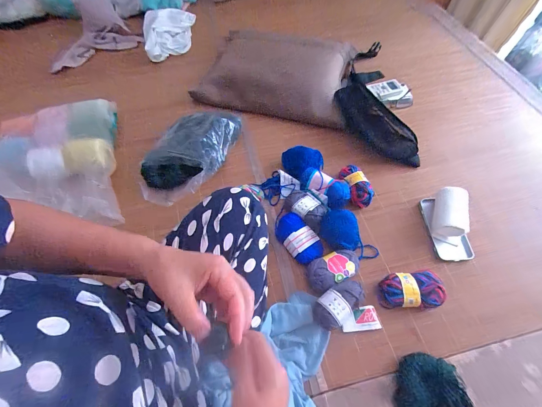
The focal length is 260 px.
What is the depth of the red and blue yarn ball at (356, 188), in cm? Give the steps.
Opposite edges: (346, 166), (367, 206)
True size ≈ 11.0 cm
Size in pixels = √((367 - 346)² + (206 - 166)²) = 45 px
Depth = focal length · true size / size in pixels = 260 · 11.0 / 45 = 63.6 cm
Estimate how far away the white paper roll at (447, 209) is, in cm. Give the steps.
Opposite edges: (450, 186), (450, 237)
True size ≈ 11.0 cm
Size in pixels = 237 - 186 = 51 px
Depth = focal length · true size / size in pixels = 260 · 11.0 / 51 = 56.1 cm
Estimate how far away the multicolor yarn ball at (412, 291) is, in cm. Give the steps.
Opposite edges: (378, 293), (445, 288)
True size ≈ 12.7 cm
Size in pixels = √((445 - 378)² + (293 - 288)²) = 67 px
Depth = focal length · true size / size in pixels = 260 · 12.7 / 67 = 49.3 cm
